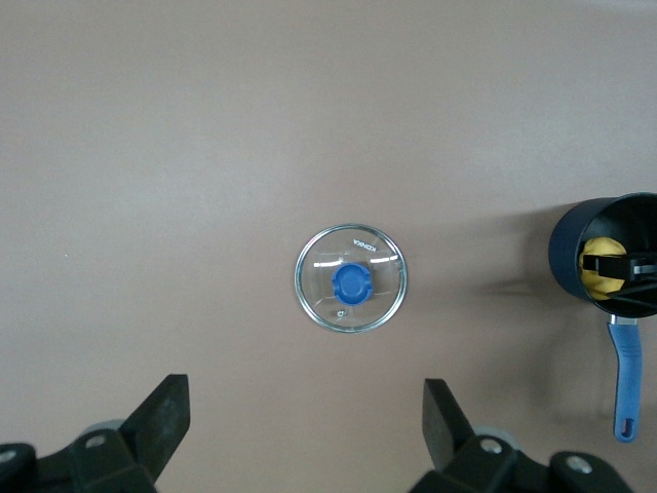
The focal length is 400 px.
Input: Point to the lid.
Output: (351, 278)
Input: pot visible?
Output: Yes
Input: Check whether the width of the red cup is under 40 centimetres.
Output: Red cup not found
